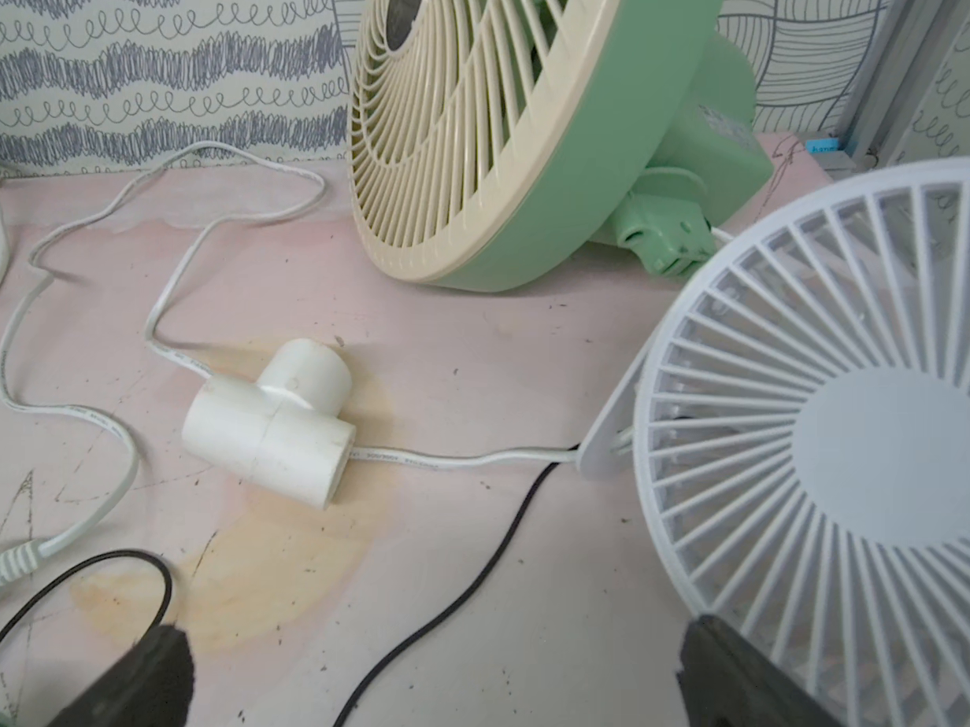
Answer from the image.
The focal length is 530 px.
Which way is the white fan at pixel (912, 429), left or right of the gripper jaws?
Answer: Right
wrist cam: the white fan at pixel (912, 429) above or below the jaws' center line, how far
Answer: Up: 22 mm
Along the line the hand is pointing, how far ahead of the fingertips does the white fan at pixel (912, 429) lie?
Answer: About 34 mm
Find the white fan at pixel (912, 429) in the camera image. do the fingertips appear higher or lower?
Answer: Lower
